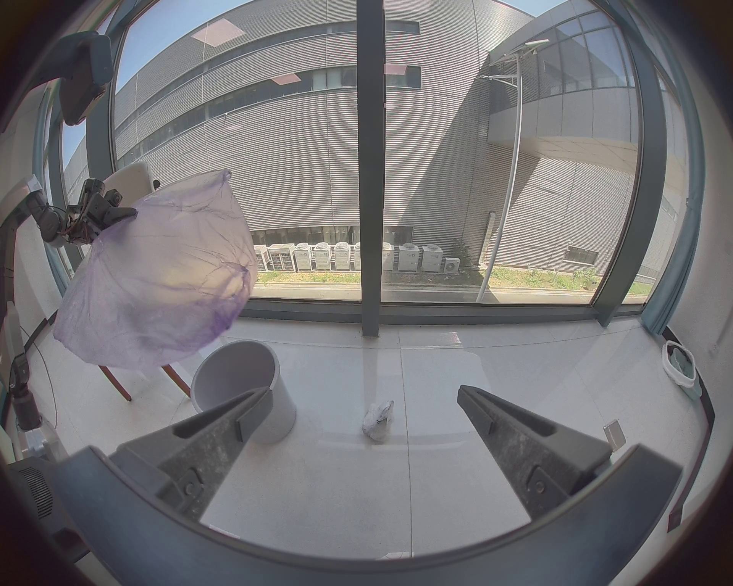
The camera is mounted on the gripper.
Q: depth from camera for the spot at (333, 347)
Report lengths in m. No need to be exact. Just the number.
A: 0.76
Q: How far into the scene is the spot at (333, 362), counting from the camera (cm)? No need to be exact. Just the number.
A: 70
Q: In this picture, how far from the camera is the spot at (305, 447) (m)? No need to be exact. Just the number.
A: 0.46
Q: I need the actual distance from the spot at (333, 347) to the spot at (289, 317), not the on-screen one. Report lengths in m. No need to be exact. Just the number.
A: 0.27
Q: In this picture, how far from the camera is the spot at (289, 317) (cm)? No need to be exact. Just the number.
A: 88
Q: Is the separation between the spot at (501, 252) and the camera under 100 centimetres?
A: Yes
